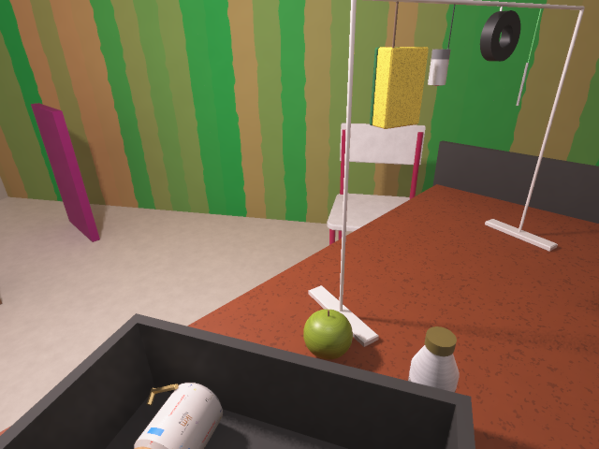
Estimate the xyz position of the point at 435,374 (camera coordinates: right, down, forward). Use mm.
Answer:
(142, 156, 383)

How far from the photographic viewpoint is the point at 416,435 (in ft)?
1.26

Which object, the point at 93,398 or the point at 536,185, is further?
the point at 536,185

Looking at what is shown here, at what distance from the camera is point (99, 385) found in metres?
0.41

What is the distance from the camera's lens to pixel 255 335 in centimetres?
60.5

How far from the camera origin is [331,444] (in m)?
0.44

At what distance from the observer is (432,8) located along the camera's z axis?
2.04 meters

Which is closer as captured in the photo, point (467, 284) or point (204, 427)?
point (204, 427)

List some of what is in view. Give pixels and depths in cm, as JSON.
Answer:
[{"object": "sponge", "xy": [398, 86], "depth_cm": 51.4}, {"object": "battery", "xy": [439, 66], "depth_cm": 54.9}]

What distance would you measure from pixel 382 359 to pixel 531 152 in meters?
2.22

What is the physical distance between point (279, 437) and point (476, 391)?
0.27m

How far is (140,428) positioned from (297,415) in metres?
0.20

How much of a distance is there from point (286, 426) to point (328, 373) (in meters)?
0.12

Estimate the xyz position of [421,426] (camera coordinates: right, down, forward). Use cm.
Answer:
(12.5, 20.7, 37.7)

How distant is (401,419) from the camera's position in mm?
382

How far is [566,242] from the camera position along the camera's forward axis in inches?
33.80

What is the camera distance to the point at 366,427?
0.41 m

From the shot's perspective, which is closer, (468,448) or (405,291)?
(468,448)
